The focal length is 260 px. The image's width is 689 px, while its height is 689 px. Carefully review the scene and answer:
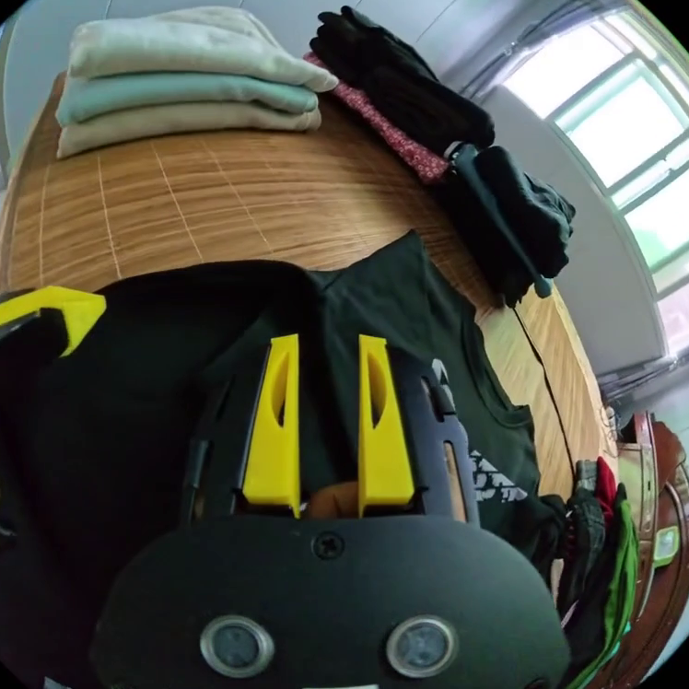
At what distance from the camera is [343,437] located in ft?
0.774

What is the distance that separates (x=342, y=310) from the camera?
0.956 ft

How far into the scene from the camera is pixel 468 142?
1.566 feet

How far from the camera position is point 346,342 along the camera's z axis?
278 mm

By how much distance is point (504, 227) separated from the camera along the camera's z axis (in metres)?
0.501

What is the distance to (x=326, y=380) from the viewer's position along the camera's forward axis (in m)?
0.253

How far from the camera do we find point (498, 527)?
291 millimetres
